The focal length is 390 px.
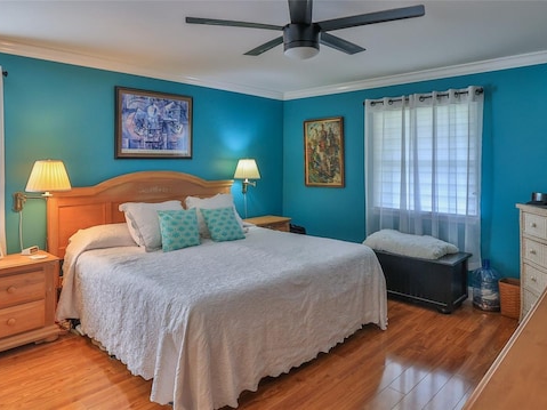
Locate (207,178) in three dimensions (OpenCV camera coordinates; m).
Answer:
(-0.79, -0.31, 4.62)

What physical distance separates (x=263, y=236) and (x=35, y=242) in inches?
79.3

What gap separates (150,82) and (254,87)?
4.68 ft

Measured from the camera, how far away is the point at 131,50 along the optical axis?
335 centimetres

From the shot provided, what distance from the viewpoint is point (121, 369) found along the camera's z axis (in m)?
2.62

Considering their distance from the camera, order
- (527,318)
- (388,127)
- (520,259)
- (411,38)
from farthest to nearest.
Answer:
(388,127), (520,259), (411,38), (527,318)

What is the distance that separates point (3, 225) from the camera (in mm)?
3071

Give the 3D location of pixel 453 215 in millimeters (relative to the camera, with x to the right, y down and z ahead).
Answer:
(1847, 106, 4052)

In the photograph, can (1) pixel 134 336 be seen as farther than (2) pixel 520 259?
No

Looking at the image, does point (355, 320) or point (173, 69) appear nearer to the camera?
point (355, 320)

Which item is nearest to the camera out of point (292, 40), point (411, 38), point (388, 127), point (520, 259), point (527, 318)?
point (527, 318)

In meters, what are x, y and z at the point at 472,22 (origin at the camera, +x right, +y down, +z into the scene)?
(1.37, -1.26, 2.74)

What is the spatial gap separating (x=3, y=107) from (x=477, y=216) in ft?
14.2

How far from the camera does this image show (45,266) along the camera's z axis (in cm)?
293

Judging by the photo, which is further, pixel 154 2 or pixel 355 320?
pixel 355 320

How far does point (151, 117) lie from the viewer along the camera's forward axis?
4039mm

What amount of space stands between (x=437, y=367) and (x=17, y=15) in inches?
145

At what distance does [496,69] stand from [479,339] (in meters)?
2.48

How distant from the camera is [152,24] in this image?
2720 mm

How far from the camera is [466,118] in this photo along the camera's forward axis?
3901 mm

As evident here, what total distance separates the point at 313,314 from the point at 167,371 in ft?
3.39

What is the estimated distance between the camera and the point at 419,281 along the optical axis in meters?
3.84

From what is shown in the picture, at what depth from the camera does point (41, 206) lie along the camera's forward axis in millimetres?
3350
